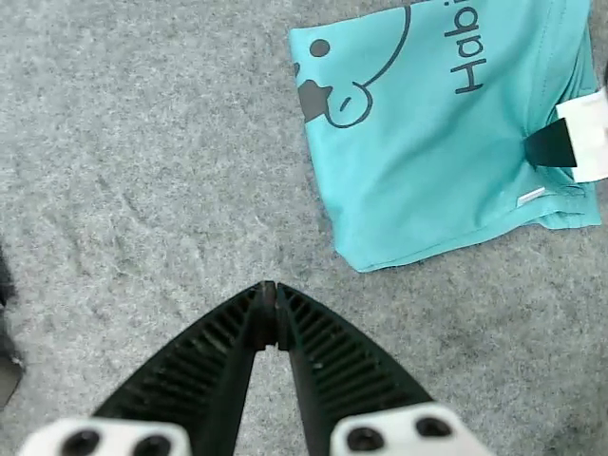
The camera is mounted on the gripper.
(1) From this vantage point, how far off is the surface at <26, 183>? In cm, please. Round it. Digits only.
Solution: 27
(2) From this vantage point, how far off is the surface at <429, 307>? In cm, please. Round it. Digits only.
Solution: 27
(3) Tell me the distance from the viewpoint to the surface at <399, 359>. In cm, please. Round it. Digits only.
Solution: 27
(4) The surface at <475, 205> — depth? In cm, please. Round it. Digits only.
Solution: 27
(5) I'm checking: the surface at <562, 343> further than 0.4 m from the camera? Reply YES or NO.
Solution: NO
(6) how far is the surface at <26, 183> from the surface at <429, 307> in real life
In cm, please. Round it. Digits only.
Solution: 26
